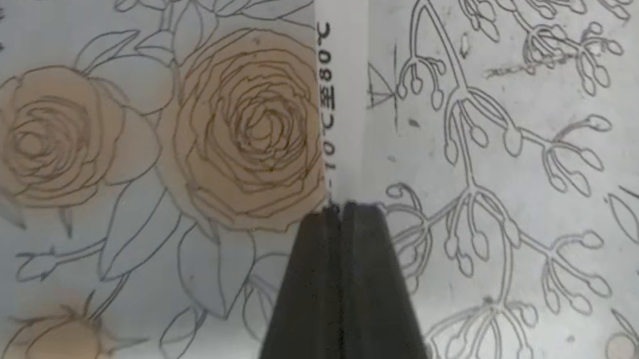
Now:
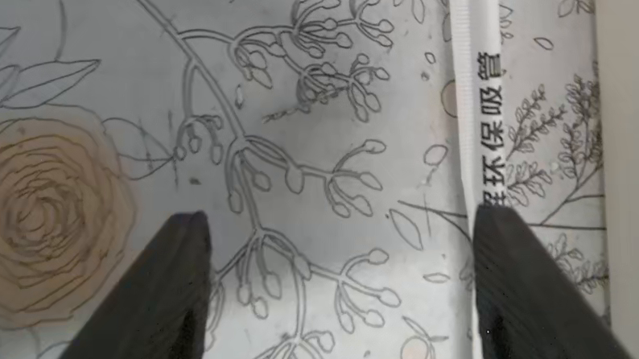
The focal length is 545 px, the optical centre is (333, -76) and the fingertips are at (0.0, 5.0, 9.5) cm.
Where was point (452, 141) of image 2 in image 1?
out of view
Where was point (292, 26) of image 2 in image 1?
out of view
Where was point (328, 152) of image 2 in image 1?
[550, 120]
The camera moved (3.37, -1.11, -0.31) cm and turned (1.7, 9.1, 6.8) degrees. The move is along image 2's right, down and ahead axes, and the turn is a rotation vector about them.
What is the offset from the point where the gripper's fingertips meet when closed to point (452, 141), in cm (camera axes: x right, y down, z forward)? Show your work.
In image 1: out of view, so can't triangulate
Depth by eye ≈ 13.4 cm
Right of the camera ≈ 2.9 cm
Down from the camera ≈ 5.0 cm
From the fingertips = (right, down, depth) - fingertips = (2.9, 5.0, 13.4) - (0.0, 5.0, 9.5) = (2.9, 0.0, 3.9) cm
Between the fingers? no
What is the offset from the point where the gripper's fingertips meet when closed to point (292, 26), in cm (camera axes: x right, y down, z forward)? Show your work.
In image 1: out of view, so can't triangulate
Depth by eye ≈ 12.7 cm
Right of the camera ≈ -0.9 cm
Down from the camera ≈ 2.2 cm
From the fingertips = (right, down, depth) - fingertips = (-0.9, 2.2, 12.7) - (0.0, 5.0, 9.5) = (-0.9, -2.8, 3.2) cm
Between the fingers? no
